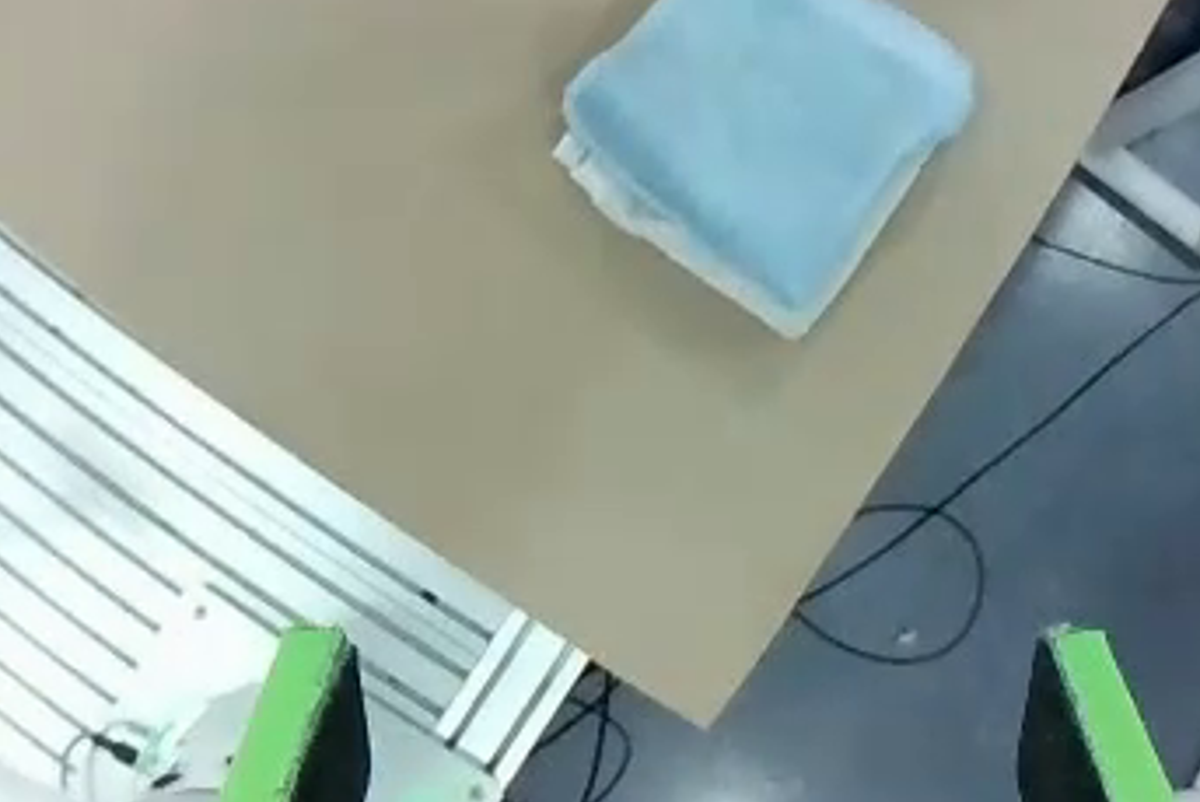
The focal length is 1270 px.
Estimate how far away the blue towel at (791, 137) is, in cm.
68.1
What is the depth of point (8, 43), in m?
0.652
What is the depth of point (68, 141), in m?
0.652
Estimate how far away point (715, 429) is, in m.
0.693
